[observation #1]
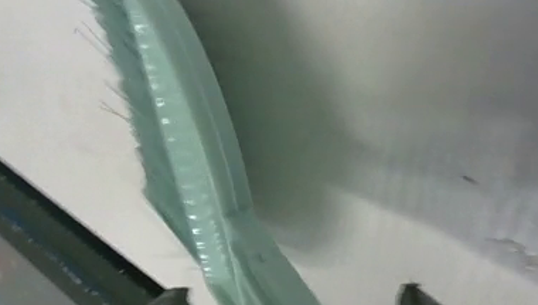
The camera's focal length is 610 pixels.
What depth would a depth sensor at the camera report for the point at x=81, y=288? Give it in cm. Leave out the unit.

50.8

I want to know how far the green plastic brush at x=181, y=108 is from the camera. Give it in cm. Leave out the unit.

18.2

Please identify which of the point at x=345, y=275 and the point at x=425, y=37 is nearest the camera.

point at x=425, y=37

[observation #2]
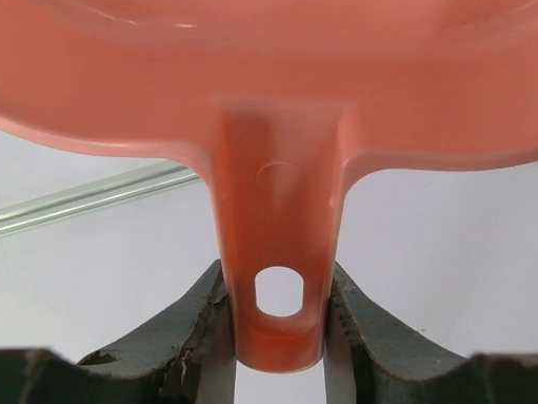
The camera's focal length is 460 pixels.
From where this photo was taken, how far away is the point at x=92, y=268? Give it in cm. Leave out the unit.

64.5

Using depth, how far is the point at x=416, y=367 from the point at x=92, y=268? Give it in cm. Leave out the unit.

64.1

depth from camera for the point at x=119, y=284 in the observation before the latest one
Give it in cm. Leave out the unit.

43.0

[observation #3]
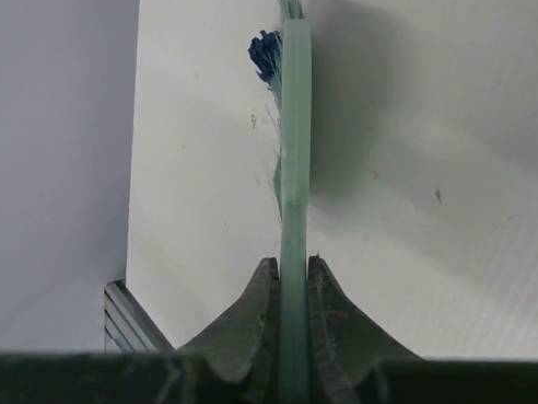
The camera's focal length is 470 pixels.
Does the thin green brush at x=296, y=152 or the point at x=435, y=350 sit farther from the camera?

point at x=435, y=350

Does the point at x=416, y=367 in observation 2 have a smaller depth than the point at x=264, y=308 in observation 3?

Yes

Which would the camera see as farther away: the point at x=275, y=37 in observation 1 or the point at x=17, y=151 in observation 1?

point at x=17, y=151 in observation 1

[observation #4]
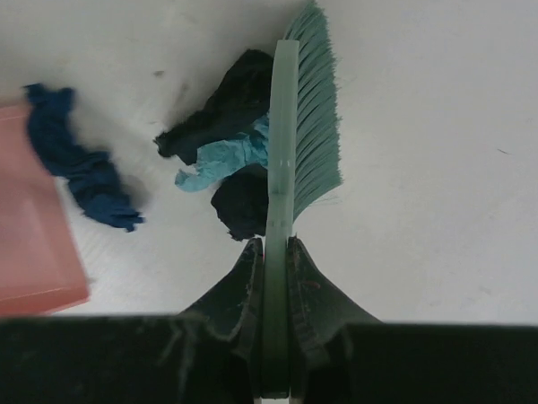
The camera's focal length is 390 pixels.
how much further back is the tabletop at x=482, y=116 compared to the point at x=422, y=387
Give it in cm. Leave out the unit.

23.3

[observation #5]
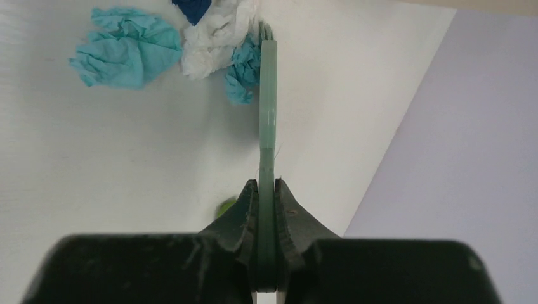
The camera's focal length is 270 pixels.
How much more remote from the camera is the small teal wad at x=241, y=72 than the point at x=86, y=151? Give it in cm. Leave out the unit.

3.4

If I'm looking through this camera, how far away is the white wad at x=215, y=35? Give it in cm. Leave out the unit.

19.8

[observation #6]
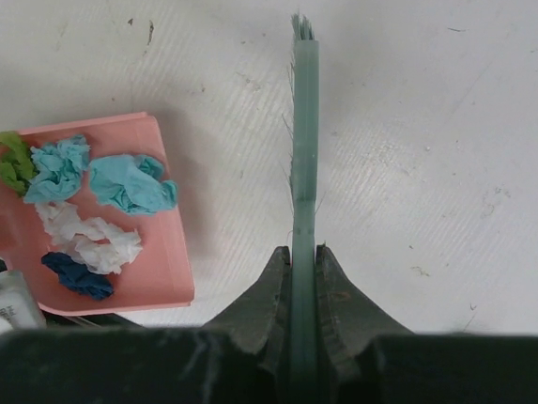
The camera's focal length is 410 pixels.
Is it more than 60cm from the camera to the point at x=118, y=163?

No

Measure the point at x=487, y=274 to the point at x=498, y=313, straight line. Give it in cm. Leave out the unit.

3.9

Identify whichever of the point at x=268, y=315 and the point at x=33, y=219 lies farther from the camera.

point at x=33, y=219

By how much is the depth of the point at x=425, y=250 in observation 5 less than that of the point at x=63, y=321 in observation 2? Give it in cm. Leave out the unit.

59.4

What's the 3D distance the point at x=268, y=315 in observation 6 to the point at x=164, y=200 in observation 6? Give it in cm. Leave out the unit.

23.2

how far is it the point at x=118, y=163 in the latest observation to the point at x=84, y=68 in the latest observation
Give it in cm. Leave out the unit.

8.4

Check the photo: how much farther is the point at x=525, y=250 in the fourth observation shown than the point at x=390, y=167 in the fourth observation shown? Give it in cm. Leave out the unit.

5.2

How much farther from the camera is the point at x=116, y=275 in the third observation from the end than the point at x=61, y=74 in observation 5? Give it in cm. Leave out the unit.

12.8

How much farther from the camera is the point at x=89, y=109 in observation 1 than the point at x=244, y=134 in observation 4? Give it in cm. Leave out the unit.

5.9

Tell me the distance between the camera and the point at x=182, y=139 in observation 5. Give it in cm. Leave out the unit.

22.8

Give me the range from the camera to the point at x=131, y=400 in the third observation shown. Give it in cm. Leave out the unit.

3.2

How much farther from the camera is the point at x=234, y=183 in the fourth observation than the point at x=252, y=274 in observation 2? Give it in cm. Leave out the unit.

14.5

